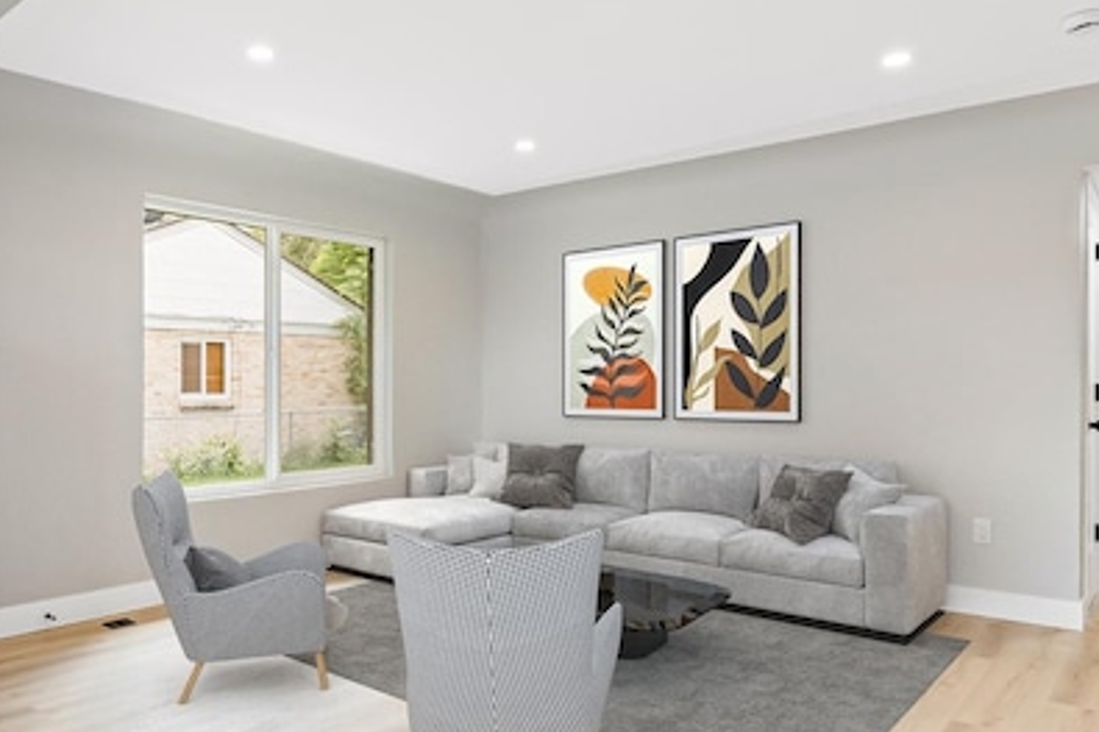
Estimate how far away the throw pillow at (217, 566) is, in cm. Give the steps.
Opposite edges: (187, 569), (247, 569)
Physical size ≈ 26.4 cm
Size in the image = 247 − 187 = 60 px
Focal length ≈ 850 px
Distance from the camera = focal length × physical size / size in the image = 850 × 26.4 / 60 = 374.0 cm
